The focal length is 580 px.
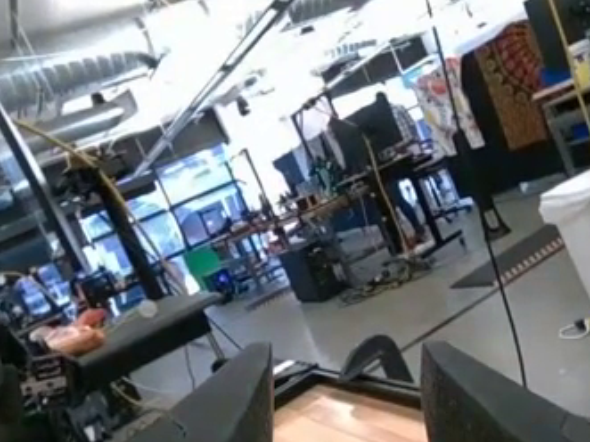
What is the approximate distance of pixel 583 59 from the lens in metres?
2.678

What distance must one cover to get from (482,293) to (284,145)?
8.674ft

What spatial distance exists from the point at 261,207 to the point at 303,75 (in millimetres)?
1304

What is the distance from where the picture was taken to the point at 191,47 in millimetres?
5072

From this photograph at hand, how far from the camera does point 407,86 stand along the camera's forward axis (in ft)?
17.510

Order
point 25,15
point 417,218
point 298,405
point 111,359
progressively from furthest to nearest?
point 417,218 → point 25,15 → point 111,359 → point 298,405

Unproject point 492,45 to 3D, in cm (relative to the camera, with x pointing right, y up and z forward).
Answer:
(182.7, 161.2, 541.7)

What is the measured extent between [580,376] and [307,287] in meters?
3.056

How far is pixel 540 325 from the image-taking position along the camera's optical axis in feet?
9.128

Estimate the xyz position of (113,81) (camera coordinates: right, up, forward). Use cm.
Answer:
(-151.7, 115.9, 490.3)

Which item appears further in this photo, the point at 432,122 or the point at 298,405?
the point at 432,122

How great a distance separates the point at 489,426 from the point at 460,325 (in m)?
3.302

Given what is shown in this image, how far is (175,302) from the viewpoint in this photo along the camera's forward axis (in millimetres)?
1263

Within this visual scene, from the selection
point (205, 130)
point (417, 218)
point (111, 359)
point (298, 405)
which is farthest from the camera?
point (205, 130)

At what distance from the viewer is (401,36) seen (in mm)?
5497

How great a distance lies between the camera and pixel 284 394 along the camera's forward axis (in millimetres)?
803

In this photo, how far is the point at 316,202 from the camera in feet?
16.771

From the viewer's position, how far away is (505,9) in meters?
5.298

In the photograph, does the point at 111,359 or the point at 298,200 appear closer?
the point at 111,359

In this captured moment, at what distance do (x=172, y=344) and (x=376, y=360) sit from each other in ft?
1.664

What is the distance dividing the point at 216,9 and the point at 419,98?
75.36 inches

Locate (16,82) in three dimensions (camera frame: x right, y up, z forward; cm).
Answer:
(-210.1, 103.7, 443.3)

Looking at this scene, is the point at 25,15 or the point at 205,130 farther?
the point at 205,130
